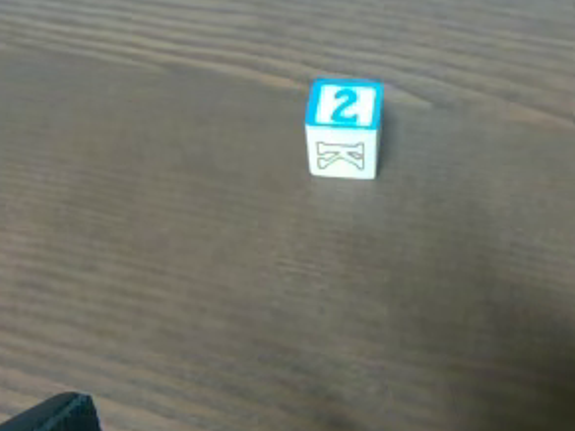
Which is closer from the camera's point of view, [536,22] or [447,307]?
[447,307]

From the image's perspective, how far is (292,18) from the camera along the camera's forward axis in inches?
13.89

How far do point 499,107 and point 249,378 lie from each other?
173 mm

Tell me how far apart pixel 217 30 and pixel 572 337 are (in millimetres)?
239

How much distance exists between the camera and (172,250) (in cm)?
26.4

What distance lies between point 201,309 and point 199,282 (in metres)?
0.012

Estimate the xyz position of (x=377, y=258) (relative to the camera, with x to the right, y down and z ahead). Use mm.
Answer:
(36, 17, 251)

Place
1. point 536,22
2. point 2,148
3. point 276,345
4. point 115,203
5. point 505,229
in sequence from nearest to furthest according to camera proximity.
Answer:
point 276,345 < point 505,229 < point 115,203 < point 2,148 < point 536,22

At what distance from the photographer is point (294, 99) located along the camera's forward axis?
1.026 feet

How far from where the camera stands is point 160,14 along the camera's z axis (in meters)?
0.363

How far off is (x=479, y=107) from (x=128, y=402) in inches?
7.82

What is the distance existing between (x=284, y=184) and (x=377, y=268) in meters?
0.059

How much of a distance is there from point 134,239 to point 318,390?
9.9 centimetres

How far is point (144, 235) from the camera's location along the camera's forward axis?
27.0 cm

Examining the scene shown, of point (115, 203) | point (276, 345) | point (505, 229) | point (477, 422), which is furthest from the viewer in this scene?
point (115, 203)

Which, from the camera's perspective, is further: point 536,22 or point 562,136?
point 536,22

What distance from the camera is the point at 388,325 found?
23.3 centimetres

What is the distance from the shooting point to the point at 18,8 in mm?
376

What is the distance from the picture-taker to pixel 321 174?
0.279 metres

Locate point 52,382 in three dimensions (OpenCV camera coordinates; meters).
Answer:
(-0.079, 0.057, 0.234)

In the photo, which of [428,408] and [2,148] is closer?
[428,408]

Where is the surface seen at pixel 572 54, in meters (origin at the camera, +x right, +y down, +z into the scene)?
(0.150, -0.086, 0.318)

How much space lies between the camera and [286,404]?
21.9 centimetres
